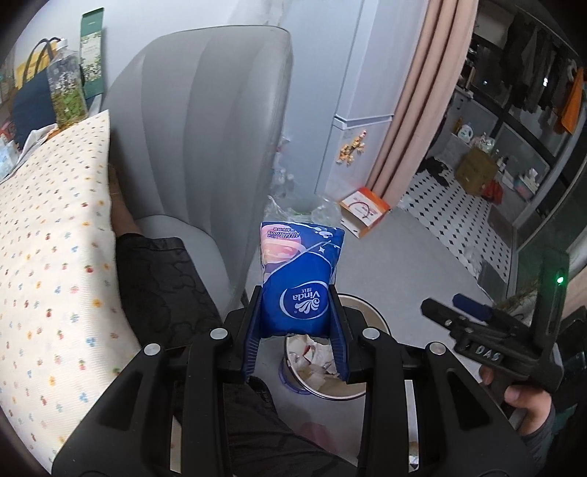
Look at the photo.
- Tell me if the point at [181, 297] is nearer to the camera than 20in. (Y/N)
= Y
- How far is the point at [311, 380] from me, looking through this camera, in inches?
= 21.7
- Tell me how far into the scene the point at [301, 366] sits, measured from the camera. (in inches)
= 22.8
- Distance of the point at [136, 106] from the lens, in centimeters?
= 34.8
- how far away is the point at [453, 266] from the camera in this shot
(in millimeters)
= 1149
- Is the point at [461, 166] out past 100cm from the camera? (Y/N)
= Y
